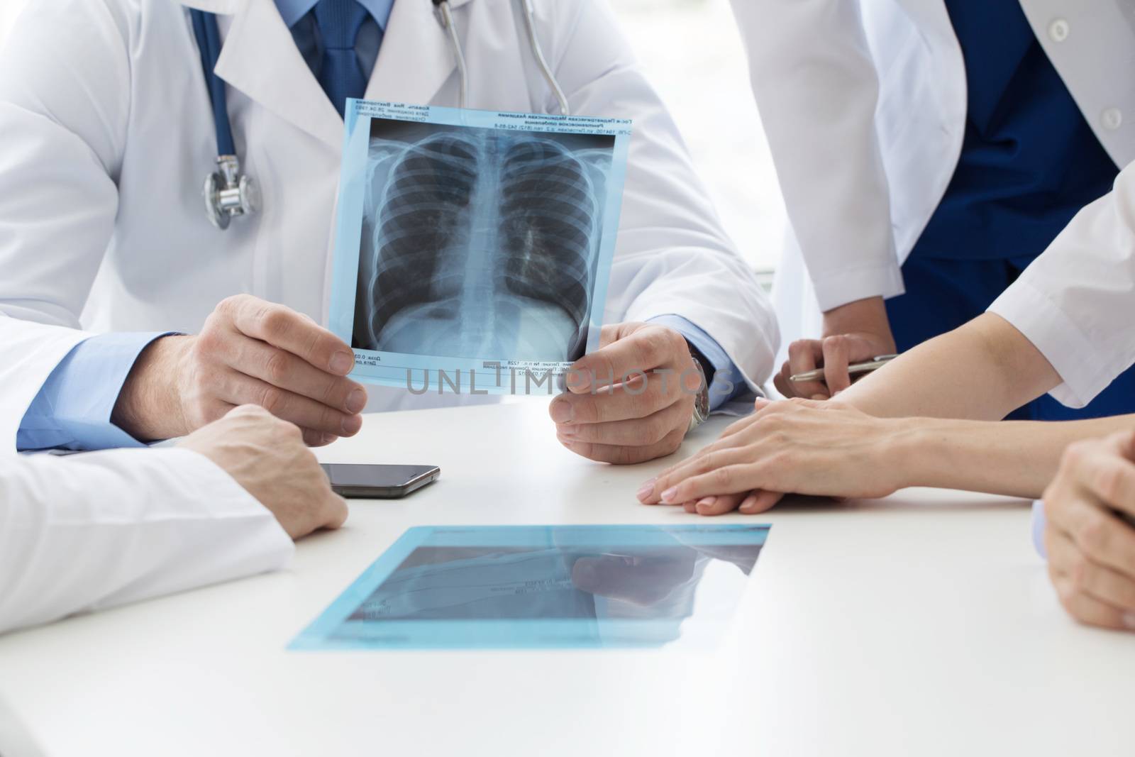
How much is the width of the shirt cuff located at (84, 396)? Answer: 9.9 centimeters
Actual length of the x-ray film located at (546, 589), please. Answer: 23.0 centimeters
